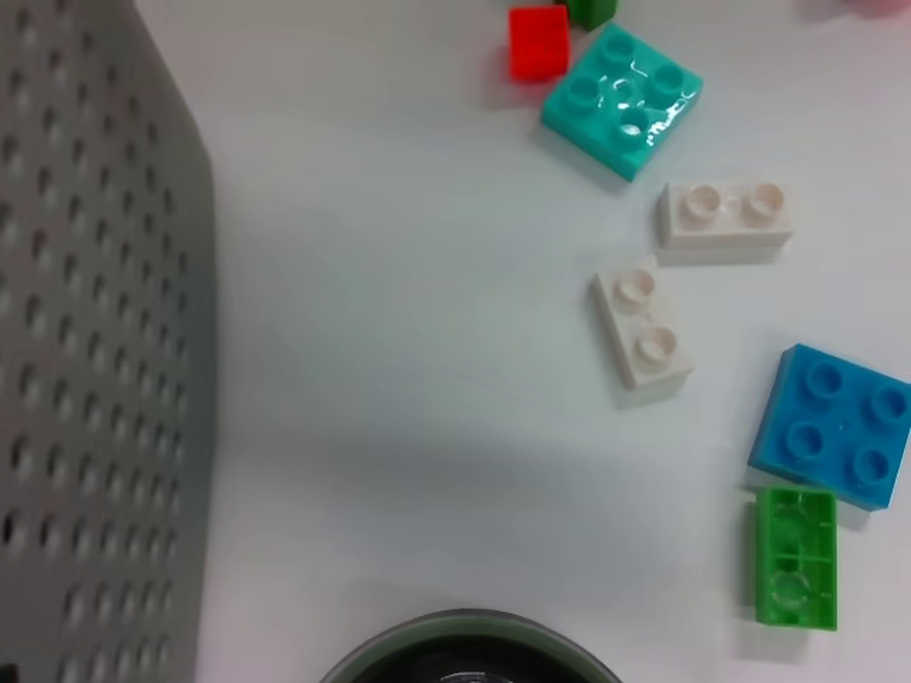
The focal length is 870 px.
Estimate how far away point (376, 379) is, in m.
0.23
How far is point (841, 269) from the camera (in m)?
0.23
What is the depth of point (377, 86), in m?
0.25
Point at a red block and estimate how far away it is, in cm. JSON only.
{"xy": [538, 29], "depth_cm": 23.6}
